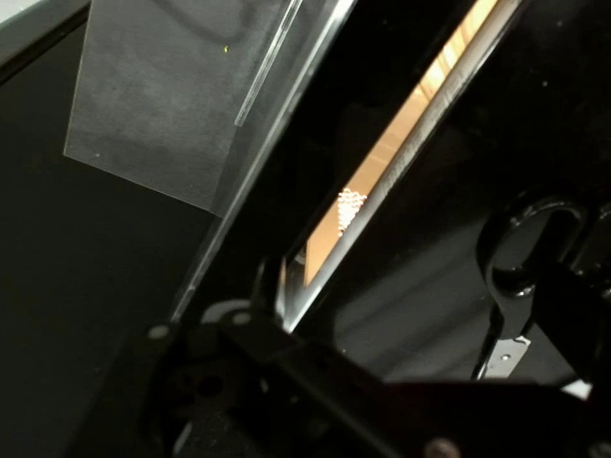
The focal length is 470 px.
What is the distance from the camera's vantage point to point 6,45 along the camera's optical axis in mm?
649

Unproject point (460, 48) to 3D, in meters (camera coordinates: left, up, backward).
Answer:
(-0.046, 0.054, -0.138)

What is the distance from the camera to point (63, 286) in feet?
1.398

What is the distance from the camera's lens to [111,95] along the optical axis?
1.611ft

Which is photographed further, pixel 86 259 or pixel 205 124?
pixel 205 124

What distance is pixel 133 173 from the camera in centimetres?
55.1

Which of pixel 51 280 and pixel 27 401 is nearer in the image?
pixel 27 401

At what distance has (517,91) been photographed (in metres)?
0.137

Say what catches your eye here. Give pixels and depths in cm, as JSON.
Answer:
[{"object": "microwave", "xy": [410, 305], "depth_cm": 20.2}]

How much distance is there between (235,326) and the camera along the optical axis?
0.113m

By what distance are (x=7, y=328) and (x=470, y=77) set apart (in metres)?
0.393

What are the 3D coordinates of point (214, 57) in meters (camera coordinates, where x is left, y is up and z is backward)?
(0.088, 0.167, -0.460)

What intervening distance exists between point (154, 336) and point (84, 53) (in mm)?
445

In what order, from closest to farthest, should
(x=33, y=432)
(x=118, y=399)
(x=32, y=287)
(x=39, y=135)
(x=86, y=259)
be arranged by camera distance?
(x=118, y=399), (x=33, y=432), (x=32, y=287), (x=86, y=259), (x=39, y=135)

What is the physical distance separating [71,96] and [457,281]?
60.4 centimetres

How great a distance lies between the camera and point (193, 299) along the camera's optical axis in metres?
0.207

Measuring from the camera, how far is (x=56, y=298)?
415 millimetres

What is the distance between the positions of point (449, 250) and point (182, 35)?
0.371 meters
